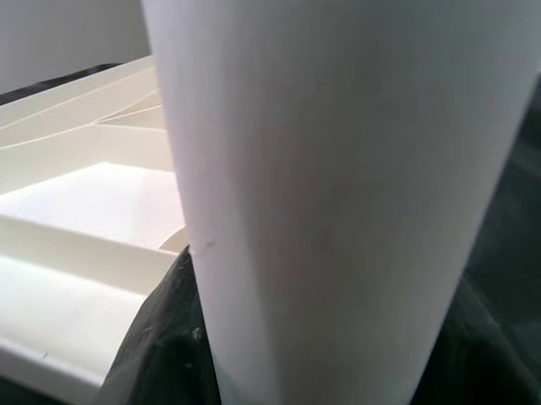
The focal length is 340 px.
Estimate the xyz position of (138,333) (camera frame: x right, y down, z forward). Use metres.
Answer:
(-0.024, 0.024, 0.061)

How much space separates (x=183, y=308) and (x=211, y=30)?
0.153 ft

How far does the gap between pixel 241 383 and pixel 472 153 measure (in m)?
0.056

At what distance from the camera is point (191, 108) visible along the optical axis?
54 mm

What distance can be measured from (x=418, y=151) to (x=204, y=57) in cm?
3.4

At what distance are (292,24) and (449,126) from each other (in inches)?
1.04

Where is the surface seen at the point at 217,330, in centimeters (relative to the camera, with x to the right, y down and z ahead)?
(-1.0, 2.4, 6.2)

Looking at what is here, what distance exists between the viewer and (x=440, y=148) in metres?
0.050

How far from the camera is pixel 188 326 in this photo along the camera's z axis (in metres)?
0.060

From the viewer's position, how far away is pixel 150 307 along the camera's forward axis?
2.58 inches

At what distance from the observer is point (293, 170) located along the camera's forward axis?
0.166 feet

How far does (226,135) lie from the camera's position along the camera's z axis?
52 millimetres

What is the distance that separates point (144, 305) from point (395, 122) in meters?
0.057

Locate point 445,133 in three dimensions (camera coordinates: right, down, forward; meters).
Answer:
(0.025, -0.009, 0.049)

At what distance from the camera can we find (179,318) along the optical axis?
0.061 metres

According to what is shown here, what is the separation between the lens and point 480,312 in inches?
2.40

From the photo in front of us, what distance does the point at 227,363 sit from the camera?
0.203ft

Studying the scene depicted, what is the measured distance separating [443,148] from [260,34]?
3.1 centimetres
